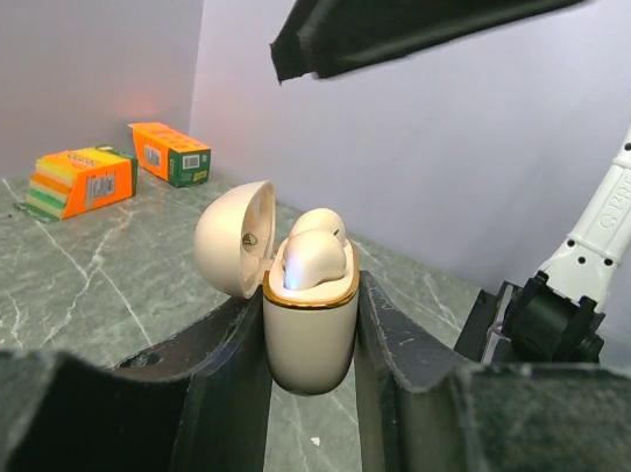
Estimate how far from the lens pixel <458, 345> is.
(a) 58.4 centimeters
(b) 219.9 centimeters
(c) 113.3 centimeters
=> a
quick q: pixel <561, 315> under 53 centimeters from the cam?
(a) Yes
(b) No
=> a
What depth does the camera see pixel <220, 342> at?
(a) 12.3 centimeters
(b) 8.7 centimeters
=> b
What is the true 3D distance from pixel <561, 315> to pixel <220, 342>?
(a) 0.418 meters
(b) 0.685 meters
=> a
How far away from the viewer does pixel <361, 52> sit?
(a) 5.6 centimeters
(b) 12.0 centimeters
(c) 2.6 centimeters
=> b
